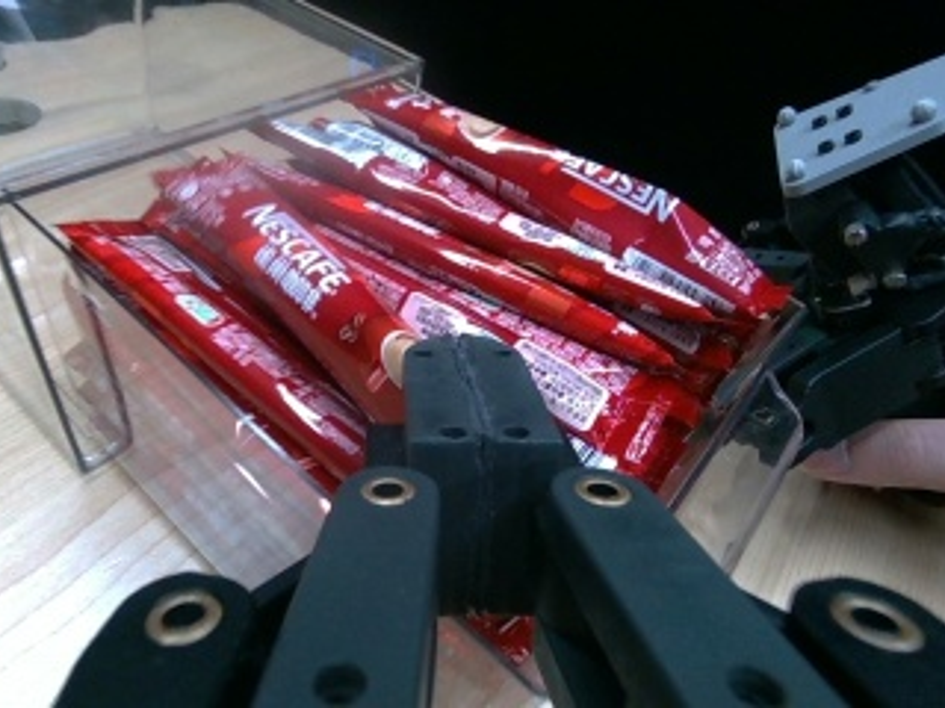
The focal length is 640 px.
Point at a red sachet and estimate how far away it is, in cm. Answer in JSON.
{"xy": [615, 210], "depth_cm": 17.9}
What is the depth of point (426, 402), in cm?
9.0
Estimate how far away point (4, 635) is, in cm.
18.0
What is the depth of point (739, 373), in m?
0.158
